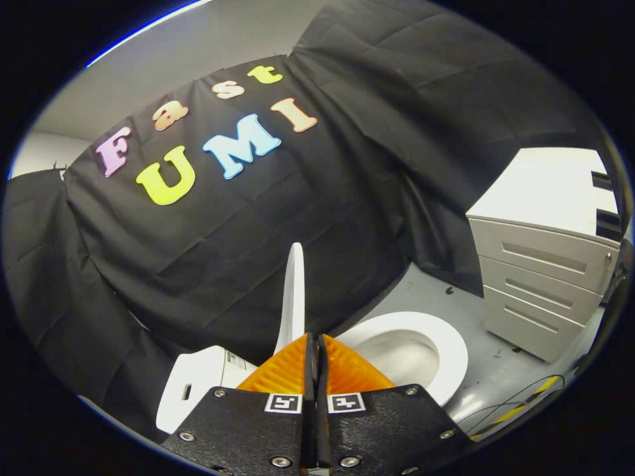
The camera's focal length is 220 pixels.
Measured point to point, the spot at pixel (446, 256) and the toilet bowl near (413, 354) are eighty-four centimetres apart.
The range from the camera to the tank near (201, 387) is thirty-one centimetres.
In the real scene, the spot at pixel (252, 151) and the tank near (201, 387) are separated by one hundred twenty centimetres, point to point.
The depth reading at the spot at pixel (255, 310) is one hundred six centimetres.
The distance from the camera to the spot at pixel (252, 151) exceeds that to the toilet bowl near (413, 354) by sixty-seven centimetres.
